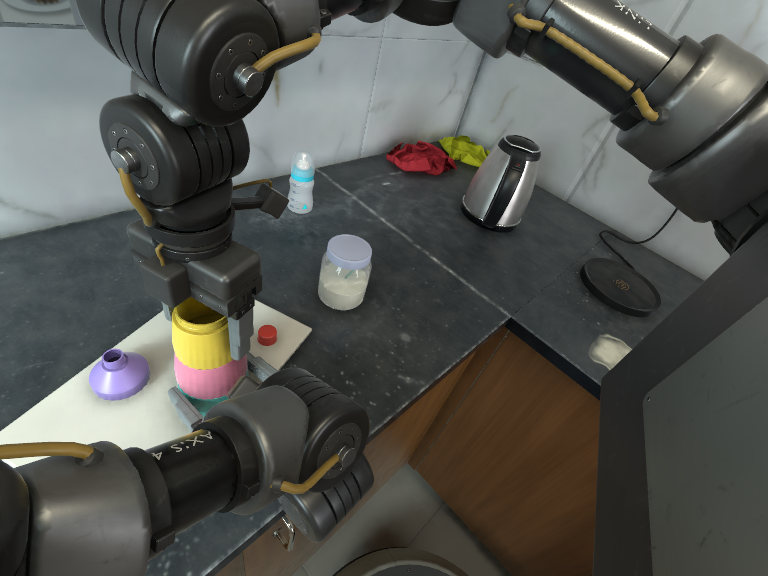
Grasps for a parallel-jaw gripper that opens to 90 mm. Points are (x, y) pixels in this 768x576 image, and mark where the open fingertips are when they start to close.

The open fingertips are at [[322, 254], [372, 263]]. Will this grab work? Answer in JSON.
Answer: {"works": true}

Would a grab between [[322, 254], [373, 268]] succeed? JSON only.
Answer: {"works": true}

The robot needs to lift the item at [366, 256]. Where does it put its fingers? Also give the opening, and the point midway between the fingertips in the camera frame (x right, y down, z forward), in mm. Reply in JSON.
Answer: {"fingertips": [[320, 256], [374, 268]], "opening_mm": 90, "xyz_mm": [-60, -42, 637]}

